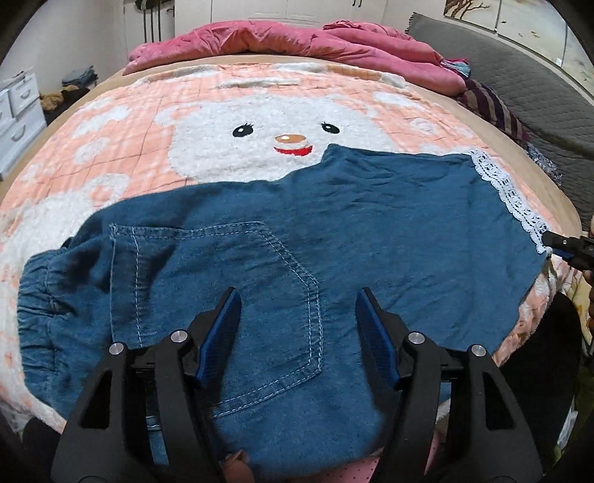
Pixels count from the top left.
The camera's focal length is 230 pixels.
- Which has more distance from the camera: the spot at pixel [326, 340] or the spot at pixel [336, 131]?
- The spot at pixel [336, 131].
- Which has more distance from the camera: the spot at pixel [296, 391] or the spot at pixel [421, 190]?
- The spot at pixel [421, 190].
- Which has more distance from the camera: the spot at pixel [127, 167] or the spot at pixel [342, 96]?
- The spot at pixel [342, 96].
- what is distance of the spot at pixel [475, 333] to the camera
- About 5 inches.
